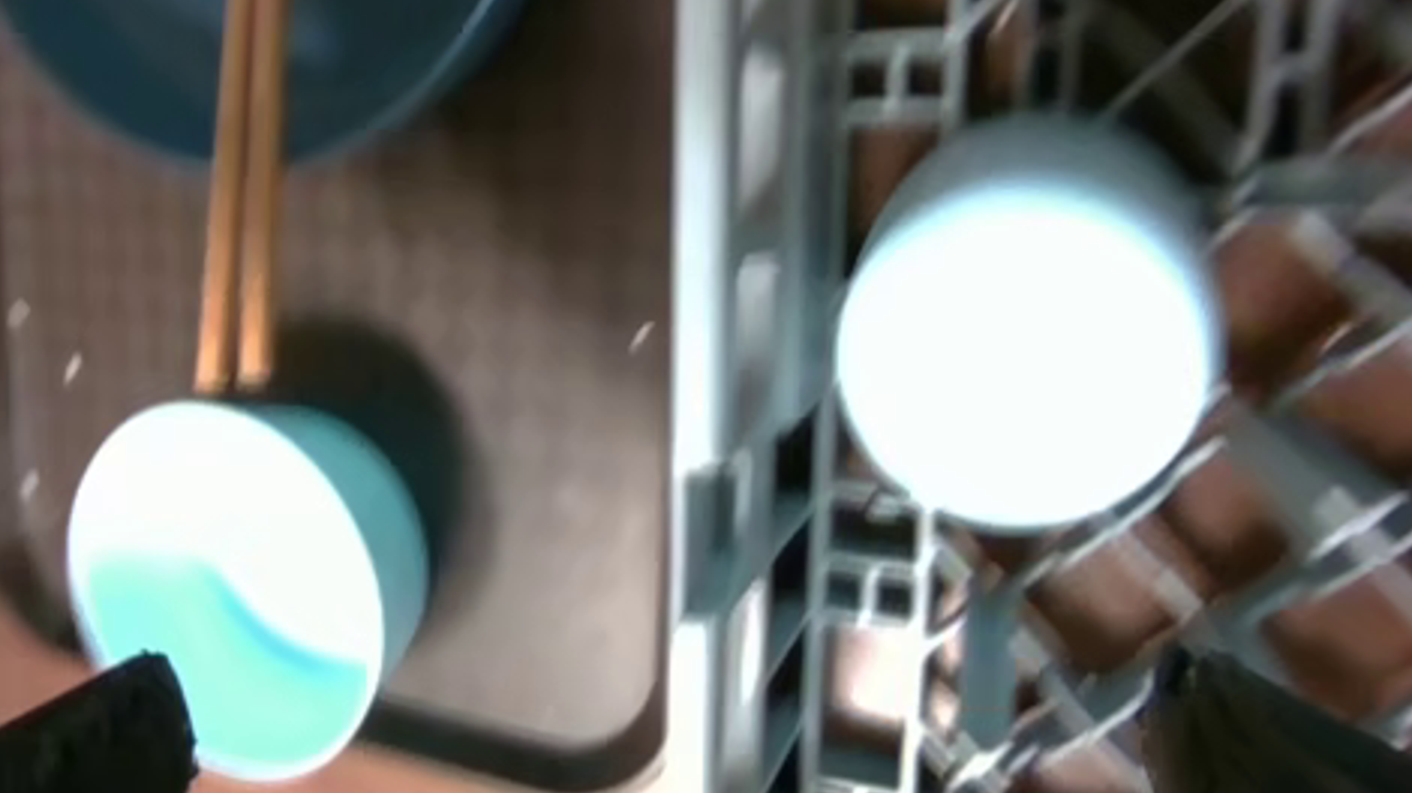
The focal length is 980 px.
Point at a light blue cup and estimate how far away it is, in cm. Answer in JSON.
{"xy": [1025, 319], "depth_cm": 14.5}
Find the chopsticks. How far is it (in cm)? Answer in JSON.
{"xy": [247, 112], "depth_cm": 26.2}
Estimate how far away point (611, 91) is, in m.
0.28
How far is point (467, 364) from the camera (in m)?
0.31
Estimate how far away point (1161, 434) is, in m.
0.15
